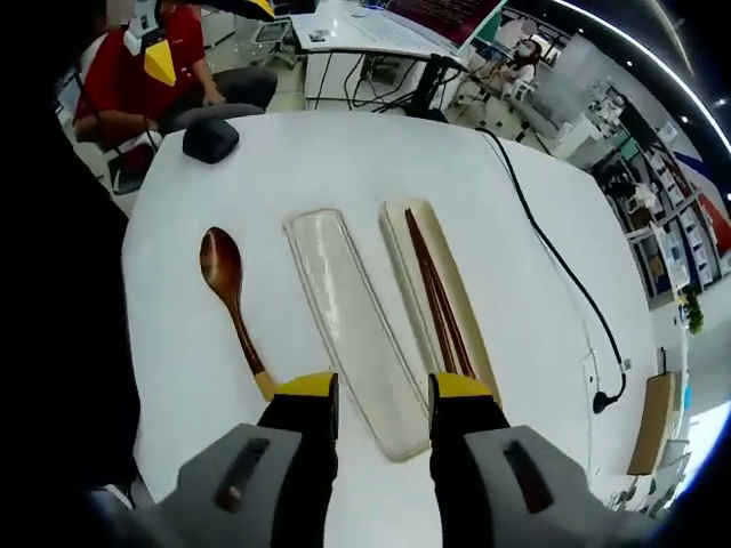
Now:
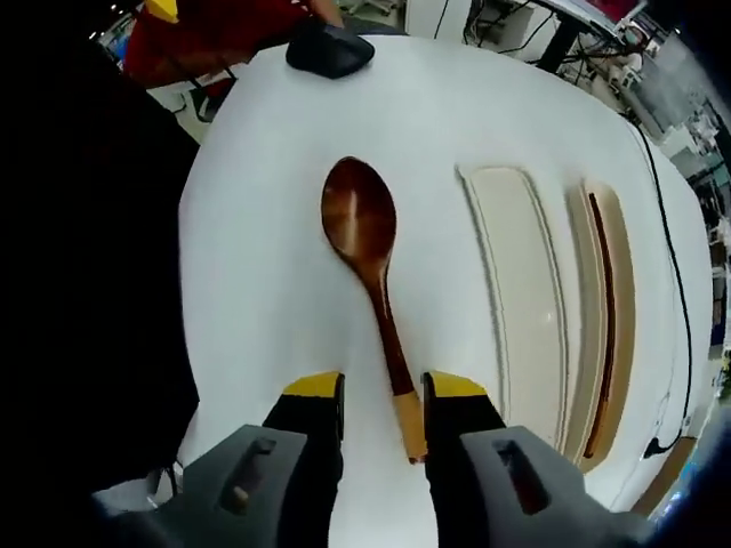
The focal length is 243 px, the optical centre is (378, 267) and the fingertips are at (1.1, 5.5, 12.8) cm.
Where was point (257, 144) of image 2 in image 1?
[163, 221]
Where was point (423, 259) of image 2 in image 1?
[263, 285]
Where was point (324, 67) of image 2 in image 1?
[206, 155]
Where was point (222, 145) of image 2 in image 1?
[142, 222]
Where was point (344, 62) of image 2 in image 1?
[218, 149]
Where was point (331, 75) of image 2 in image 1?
[210, 161]
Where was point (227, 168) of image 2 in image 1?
[146, 239]
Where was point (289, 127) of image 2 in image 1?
[182, 207]
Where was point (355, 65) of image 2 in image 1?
[226, 150]
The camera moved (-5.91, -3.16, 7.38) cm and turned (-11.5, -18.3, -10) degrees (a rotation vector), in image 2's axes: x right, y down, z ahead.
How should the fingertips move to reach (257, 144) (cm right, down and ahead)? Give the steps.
Match in image 1: (163, 221)
Lens distortion: too large to triangulate
Depth by eye: about 15.0 cm
Right of the camera: about -9.2 cm
Down from the camera: about -9.4 cm
Offset = (right, down, depth) - fingertips = (-9.2, -9.4, 15.0) - (1.1, 5.5, 12.8) = (-10.3, -14.9, 2.2) cm
Is that point where the fingertips would close? no
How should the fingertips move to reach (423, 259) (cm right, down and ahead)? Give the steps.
Match in image 1: (263, 285)
Lens distortion: too large to triangulate
Depth by eye: about 13.4 cm
Right of the camera = (x - centre x) * depth / focal length = (423 - 378) * 13.4 / 243 = 2.5 cm
Down from the camera = (y - centre y) * depth / focal length = (259 - 267) * 13.4 / 243 = -0.4 cm
Offset = (right, down, depth) - fingertips = (2.5, -0.4, 13.4) - (1.1, 5.5, 12.8) = (1.4, -5.9, 0.6) cm
Is that point where the fingertips would close? no
